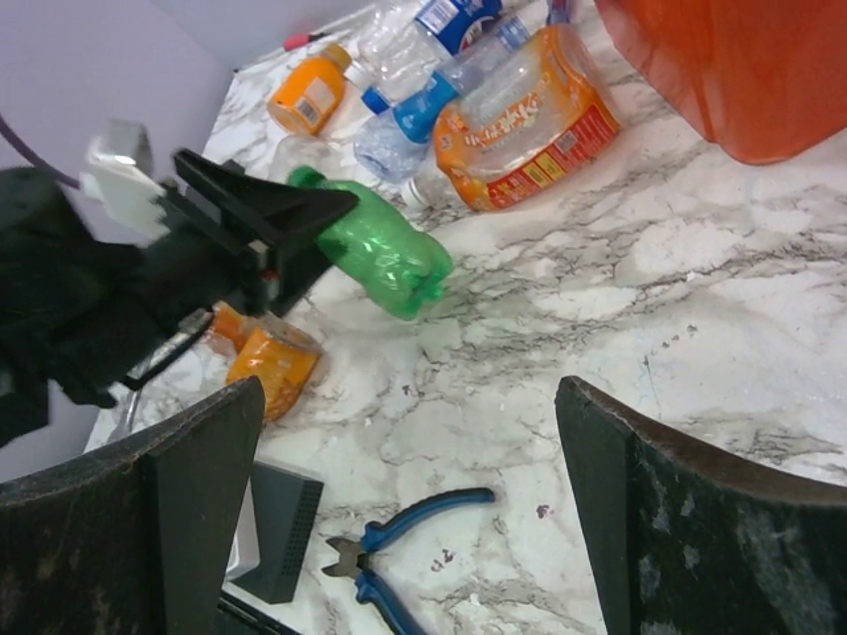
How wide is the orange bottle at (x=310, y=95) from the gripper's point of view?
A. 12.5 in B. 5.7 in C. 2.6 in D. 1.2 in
C
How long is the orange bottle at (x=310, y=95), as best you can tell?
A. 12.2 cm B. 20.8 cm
A
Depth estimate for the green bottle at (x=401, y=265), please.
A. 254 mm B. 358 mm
B
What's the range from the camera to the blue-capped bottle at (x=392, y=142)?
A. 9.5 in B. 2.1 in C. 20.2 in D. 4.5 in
C
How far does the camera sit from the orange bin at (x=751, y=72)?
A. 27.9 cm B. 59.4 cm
A
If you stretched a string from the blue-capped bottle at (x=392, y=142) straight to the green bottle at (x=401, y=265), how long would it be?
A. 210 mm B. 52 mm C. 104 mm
A
